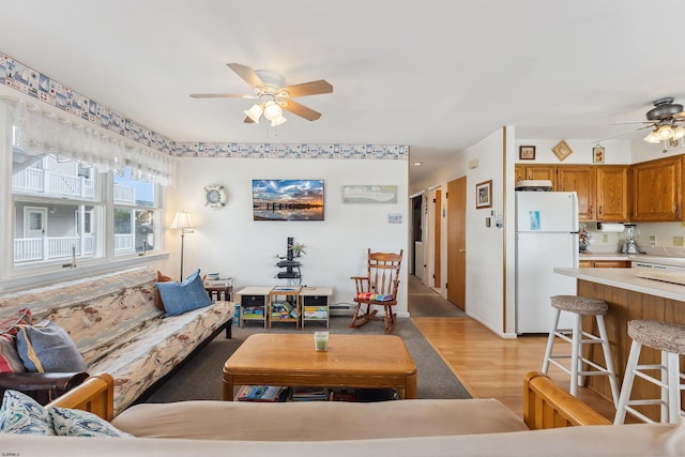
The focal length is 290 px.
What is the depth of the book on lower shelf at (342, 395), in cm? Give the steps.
Edge pixels: (329, 395), (355, 395)
True span ≈ 17.5 cm
Span in the image = 355 - 329 = 26 px
Distance from the camera = focal length · true span / span in the image = 290 · 17.5 / 26 = 195.2 cm
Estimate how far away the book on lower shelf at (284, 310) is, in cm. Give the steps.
Edge pixels: (271, 313), (297, 313)
True span ≈ 32.6 cm
Span in the image = 297 - 271 = 26 px
Distance from the camera = focal length · true span / span in the image = 290 · 32.6 / 26 = 363.6 cm
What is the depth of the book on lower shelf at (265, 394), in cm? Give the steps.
Edge pixels: (237, 393), (287, 393)
True span ≈ 33.3 cm
Span in the image = 287 - 237 = 50 px
Distance from the camera = focal length · true span / span in the image = 290 · 33.3 / 50 = 193.1 cm
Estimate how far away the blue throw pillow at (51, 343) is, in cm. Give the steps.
Edge pixels: (17, 351), (79, 351)
True span ≈ 34.0 cm
Span in the image = 79 - 17 = 62 px
Distance from the camera = focal length · true span / span in the image = 290 · 34.0 / 62 = 159.0 cm
